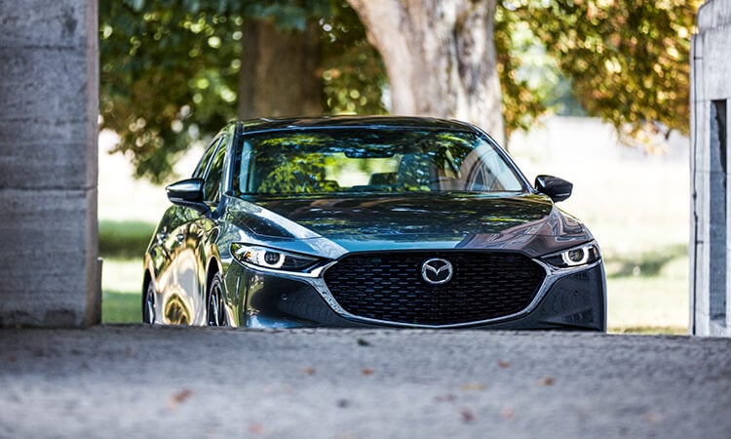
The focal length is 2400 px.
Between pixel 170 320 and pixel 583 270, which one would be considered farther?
pixel 170 320

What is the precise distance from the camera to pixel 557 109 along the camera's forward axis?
4489cm

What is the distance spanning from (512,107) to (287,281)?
27.9m

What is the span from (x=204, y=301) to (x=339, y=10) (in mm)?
21802

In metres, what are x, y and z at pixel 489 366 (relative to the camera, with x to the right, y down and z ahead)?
(0.55, 0.65, 10.59)

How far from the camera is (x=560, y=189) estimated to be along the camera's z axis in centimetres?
1473

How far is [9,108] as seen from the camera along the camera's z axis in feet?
39.1

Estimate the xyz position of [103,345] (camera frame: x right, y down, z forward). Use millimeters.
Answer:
(-1244, 600, 11399)

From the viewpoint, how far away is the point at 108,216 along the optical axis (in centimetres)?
6470

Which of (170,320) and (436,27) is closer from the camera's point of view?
(170,320)

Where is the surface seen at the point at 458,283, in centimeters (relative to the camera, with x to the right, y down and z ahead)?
(48, 33, 1247)

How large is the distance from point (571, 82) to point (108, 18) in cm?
953

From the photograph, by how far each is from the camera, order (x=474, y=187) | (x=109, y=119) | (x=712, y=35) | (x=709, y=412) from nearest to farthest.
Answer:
(x=709, y=412)
(x=474, y=187)
(x=712, y=35)
(x=109, y=119)

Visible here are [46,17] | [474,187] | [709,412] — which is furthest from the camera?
[474,187]

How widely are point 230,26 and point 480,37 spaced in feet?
19.9

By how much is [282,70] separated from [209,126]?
10626 millimetres

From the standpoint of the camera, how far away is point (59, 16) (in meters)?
11.8

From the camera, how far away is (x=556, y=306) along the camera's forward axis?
12.6 m

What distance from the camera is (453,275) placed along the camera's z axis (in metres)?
12.4

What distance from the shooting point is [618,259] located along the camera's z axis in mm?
42172

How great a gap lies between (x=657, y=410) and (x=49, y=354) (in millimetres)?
3176

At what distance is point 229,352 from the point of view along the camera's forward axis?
11133 mm

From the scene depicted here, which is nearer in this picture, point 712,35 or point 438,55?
point 712,35
